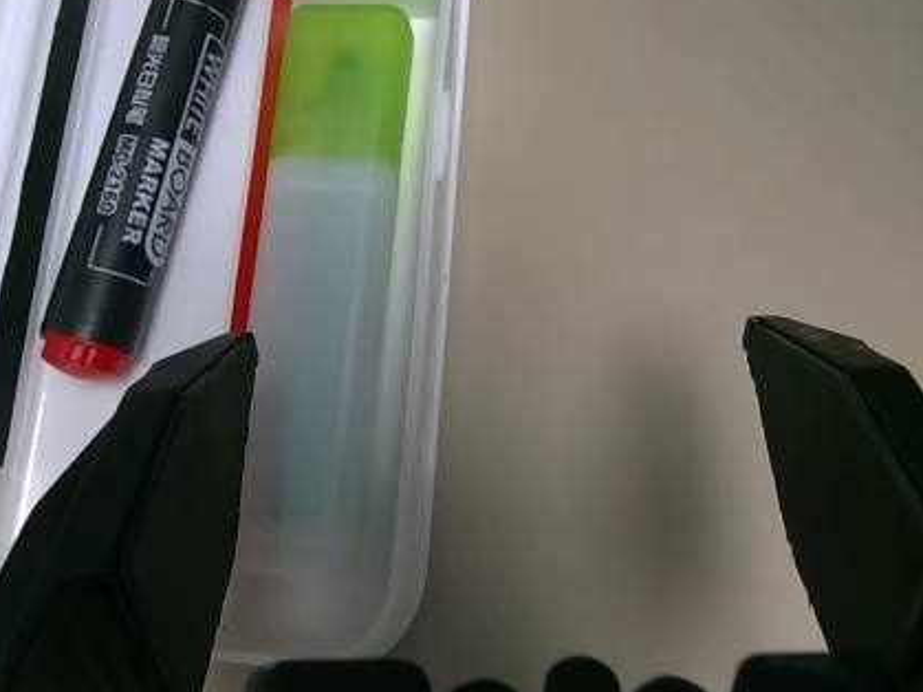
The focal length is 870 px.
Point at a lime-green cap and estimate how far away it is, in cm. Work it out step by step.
Position in the image: (349, 56)
Endpoints: (282, 77), (408, 88)
Size in the image = sqrt((408 - 282)**2 + (88 - 77)**2) = 126 px
True size ~ 2.5 cm
Depth = focal length * true size / size in the image = 870 * 2.5 / 126 = 17.3 cm
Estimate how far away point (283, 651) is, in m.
0.154
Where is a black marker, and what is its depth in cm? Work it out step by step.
Position in the image: (122, 239)
Endpoints: (122, 91), (205, 119)
Size in the image = sqrt((205 - 122)**2 + (119 - 91)**2) = 88 px
True size ~ 1.7 cm
Depth = focal length * true size / size in the image = 870 * 1.7 / 88 = 16.8 cm
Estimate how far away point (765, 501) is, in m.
0.159
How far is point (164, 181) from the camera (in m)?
0.173
